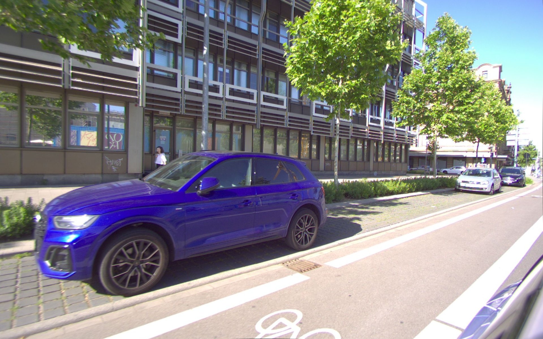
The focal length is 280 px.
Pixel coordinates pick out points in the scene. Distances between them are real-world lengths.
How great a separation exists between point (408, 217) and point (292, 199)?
505 cm

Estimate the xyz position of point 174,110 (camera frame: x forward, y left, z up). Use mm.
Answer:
(14902, 4927, 2848)

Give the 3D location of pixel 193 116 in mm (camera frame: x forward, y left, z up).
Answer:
(16480, 4361, 2798)

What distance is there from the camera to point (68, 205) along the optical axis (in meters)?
3.17

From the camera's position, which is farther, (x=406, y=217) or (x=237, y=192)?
(x=406, y=217)

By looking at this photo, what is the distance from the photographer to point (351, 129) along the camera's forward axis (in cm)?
2412

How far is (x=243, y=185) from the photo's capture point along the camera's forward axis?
4162mm

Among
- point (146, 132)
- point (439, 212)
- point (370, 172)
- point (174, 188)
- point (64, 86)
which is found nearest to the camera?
point (174, 188)

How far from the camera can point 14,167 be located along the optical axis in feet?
32.5

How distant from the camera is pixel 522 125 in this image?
28.4 metres

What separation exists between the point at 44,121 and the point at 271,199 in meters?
10.6

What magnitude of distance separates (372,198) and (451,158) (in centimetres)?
5292

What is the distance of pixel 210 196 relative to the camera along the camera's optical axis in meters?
3.74

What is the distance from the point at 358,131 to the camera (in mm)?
24576

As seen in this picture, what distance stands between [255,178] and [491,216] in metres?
8.21

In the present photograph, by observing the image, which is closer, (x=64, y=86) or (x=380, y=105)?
(x=64, y=86)

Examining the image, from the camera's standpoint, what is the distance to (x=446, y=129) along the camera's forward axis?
17383mm

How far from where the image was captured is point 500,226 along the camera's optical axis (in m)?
7.11

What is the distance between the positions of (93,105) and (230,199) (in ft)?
33.9

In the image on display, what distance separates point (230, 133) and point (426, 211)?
12281mm

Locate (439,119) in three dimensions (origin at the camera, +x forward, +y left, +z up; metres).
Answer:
(17.77, -10.84, 2.82)

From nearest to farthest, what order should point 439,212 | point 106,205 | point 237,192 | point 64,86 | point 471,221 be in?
point 106,205 < point 237,192 < point 471,221 < point 439,212 < point 64,86
